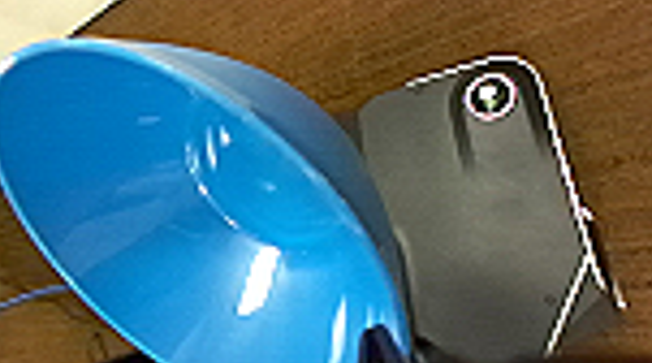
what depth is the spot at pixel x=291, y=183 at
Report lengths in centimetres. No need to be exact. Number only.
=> 18
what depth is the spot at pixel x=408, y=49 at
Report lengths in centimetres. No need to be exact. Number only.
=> 66
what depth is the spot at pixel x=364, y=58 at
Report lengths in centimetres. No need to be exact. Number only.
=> 74
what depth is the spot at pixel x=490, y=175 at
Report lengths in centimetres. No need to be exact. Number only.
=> 45
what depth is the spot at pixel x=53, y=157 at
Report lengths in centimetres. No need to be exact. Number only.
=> 16
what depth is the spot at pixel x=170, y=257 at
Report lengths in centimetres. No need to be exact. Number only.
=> 20
